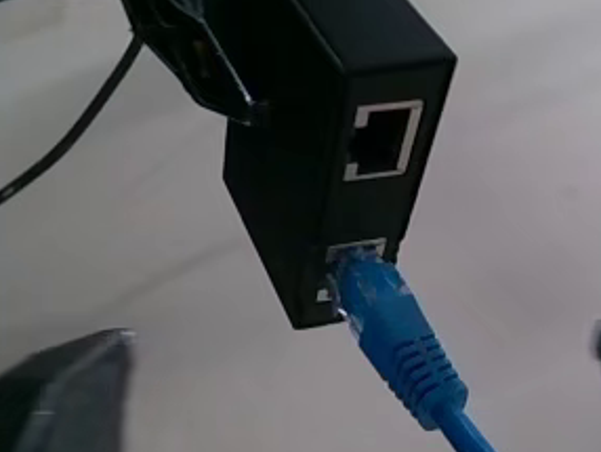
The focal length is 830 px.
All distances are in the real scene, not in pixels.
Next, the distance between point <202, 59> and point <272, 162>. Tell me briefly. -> Going straight from point <202, 59> to point <272, 162> covers 0.021 m.
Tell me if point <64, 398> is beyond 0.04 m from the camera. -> yes
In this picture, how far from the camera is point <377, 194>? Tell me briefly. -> The camera depth at point <377, 194> is 0.139 m.
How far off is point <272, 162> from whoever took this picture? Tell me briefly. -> The range from the camera to point <272, 162> is 0.147 m.
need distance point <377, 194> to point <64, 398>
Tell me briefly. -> The distance separating point <377, 194> and point <64, 398> is roughly 0.075 m.
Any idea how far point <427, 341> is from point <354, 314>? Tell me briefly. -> Point <427, 341> and point <354, 314> are 0.015 m apart.
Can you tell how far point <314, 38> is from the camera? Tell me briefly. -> Point <314, 38> is at a depth of 0.126 m.
